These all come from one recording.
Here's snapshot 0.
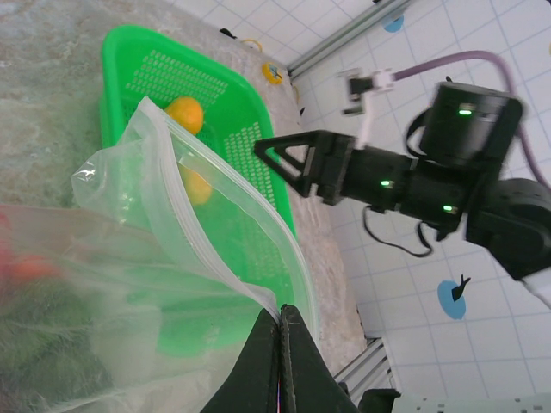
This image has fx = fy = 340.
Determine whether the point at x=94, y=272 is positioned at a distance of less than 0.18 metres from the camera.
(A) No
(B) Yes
A
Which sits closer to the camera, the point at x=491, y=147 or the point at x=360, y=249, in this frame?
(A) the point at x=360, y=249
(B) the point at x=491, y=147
B
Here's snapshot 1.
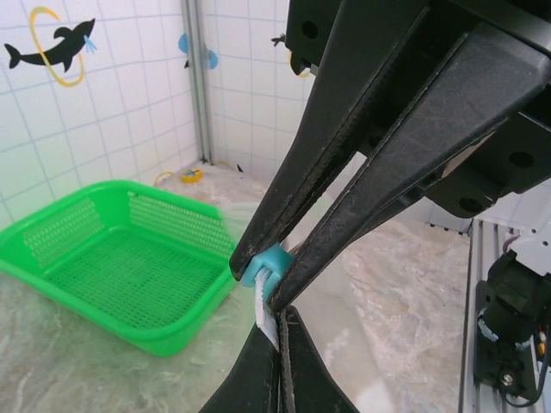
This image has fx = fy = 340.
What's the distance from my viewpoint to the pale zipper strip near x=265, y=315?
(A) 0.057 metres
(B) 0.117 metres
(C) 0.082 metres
C
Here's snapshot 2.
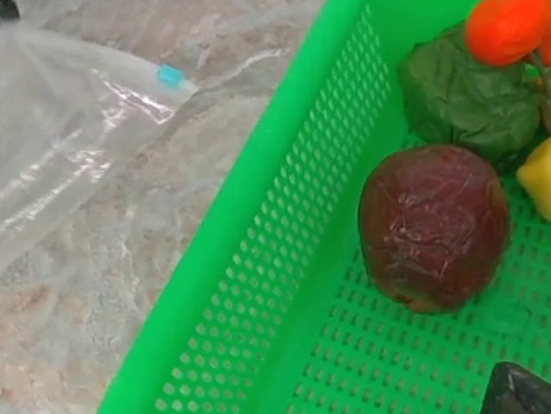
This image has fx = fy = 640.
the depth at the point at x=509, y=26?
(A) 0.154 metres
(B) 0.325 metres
B
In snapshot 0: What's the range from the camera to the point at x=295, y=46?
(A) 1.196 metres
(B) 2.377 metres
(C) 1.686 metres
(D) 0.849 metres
D
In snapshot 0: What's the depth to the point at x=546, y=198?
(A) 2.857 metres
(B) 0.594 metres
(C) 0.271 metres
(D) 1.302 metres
C
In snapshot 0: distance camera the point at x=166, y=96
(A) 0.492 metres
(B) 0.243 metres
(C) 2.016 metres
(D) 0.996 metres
A
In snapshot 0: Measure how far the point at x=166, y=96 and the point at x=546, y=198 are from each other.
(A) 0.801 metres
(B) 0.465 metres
B
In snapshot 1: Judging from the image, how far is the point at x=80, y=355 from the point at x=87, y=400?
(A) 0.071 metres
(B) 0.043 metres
A
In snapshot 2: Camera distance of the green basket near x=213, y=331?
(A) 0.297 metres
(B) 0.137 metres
A
